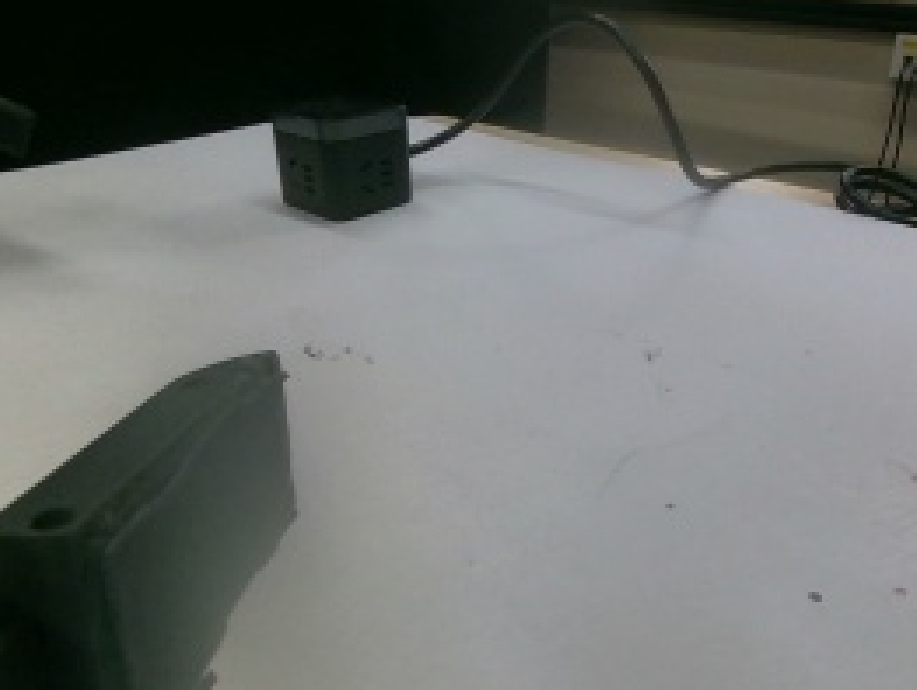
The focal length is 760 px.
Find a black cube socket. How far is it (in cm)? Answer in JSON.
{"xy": [337, 134], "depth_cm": 40.5}
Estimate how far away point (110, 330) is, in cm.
30.7
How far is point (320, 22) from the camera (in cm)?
110.5
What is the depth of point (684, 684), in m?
0.167
